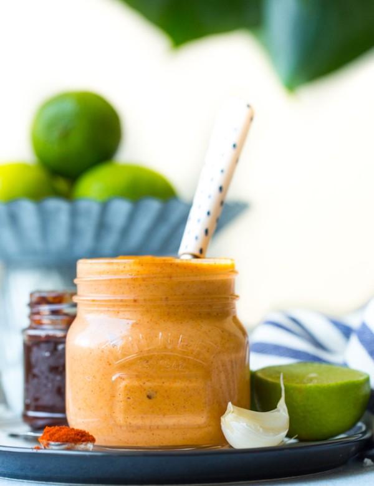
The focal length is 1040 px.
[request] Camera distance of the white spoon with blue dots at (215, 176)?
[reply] It's roughly 505 millimeters from the lens.
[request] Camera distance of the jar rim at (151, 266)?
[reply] It's roughly 458 millimeters from the lens.
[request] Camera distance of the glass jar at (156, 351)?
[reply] It's roughly 450 millimeters from the lens.
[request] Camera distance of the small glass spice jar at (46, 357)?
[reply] It's roughly 536 millimeters from the lens.
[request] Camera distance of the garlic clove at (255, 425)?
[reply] It's roughly 452 millimeters from the lens.
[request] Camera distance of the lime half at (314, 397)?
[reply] It's roughly 475 millimeters from the lens.
